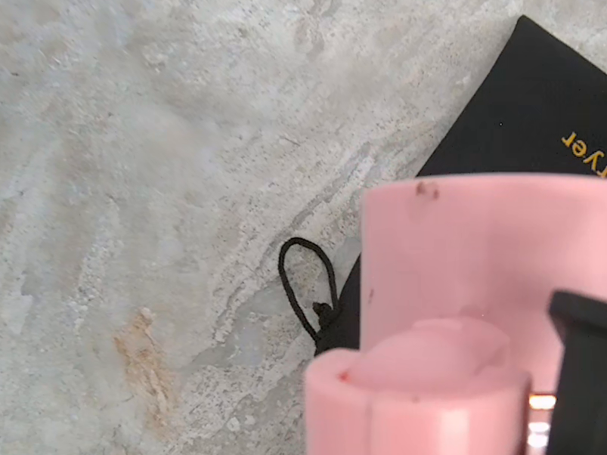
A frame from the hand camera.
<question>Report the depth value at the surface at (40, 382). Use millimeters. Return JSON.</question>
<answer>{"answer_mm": 253}</answer>
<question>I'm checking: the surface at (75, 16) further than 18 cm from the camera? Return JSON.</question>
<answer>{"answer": true}</answer>
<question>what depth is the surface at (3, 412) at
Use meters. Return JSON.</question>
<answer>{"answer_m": 0.249}</answer>
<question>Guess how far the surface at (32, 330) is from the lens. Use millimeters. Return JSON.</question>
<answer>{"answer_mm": 262}</answer>
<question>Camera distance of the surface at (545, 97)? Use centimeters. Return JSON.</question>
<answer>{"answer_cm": 30.5}</answer>
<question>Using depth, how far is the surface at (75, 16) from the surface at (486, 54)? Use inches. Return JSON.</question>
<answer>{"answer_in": 9.2}</answer>
